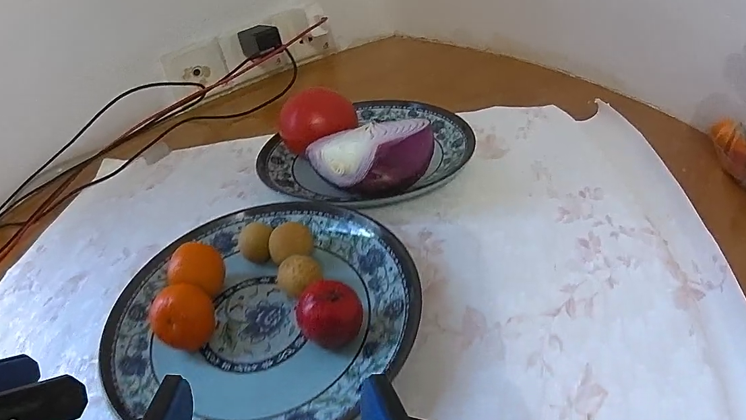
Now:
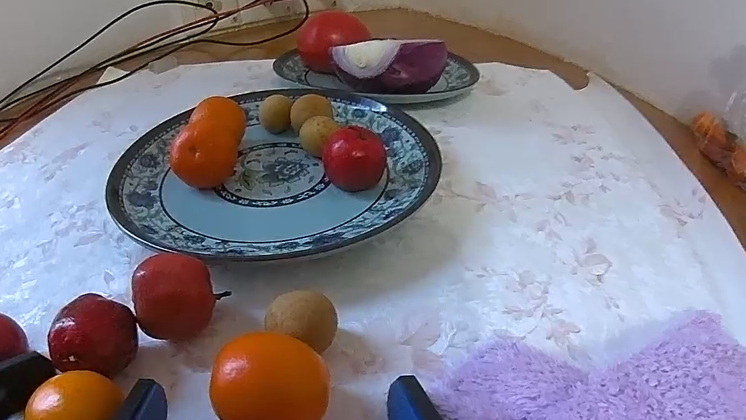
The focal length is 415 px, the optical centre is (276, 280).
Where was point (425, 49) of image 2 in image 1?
[405, 144]
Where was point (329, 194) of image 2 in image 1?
[308, 352]
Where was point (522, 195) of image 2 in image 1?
[515, 318]
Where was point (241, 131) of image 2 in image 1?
[220, 275]
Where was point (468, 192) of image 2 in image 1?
[455, 324]
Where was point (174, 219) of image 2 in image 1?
hidden
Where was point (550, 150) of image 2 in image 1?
[553, 236]
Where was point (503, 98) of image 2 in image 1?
[502, 162]
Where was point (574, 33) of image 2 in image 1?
[576, 46]
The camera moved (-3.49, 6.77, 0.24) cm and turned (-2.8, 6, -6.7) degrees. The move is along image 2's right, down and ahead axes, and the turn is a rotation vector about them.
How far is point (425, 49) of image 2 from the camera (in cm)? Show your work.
In image 1: (405, 144)
Lens distortion: too large to triangulate
Estimated depth ≈ 22.7 cm
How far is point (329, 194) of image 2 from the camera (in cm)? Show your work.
In image 1: (308, 352)
Lens distortion: small
Corrected for the turn = (308, 352) rotated by (2.8, -6, 6.7) degrees = (257, 332)
Shift in y = 332 - 194 = 138 px
Pixels from centre = 332 - 280 = 52 px
Depth = (focal length × move down - pixels from centre × move ahead) / shift = (415 × 6.77 - 52 × 0.24) / 138 = (2809.55 - 12.48) / 138 = 2797.07 / 138 = 20.3 cm
